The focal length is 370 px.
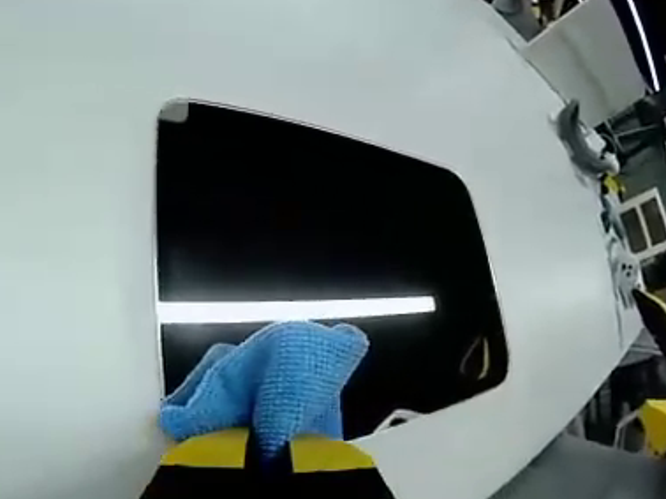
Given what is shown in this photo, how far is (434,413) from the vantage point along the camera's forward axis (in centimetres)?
19.0

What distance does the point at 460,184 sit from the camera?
0.948 feet

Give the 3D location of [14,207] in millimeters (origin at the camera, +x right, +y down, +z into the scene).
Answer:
(-119, -20, 104)

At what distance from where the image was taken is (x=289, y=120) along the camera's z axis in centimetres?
20.1

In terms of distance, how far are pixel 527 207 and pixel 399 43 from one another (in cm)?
22.5

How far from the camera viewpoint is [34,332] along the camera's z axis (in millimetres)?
96

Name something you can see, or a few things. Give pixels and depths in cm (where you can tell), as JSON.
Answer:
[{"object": "blue cleaning cloth", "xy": [266, 381], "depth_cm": 11.2}, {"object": "dark rectangular mirror", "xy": [316, 242]}]

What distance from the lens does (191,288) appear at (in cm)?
13.4

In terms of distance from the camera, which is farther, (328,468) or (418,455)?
(418,455)

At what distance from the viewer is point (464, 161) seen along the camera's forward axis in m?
0.319

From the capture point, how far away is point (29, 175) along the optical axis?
110 mm

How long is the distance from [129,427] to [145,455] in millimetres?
12

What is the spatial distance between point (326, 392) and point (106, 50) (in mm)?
196

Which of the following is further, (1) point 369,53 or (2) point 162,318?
(1) point 369,53

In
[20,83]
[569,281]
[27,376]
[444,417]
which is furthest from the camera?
[569,281]

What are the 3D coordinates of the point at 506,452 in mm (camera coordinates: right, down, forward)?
(136, 141, 225)

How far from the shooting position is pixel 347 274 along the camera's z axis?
0.182m

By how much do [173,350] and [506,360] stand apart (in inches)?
9.13
